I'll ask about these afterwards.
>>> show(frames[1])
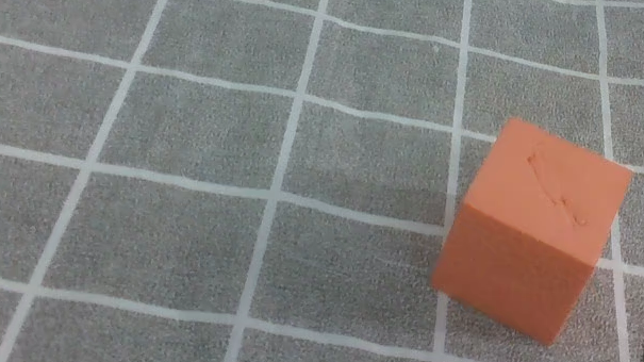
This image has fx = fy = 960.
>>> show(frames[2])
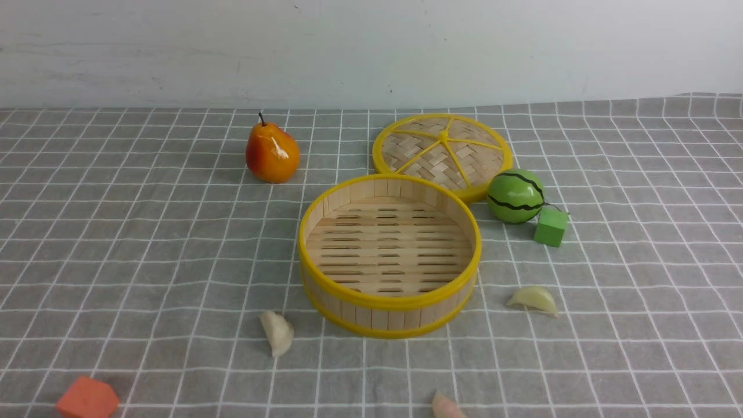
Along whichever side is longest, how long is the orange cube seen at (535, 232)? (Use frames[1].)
Maybe 4.9 centimetres.
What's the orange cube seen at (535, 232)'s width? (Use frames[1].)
Around 3.4 centimetres, I'd say.
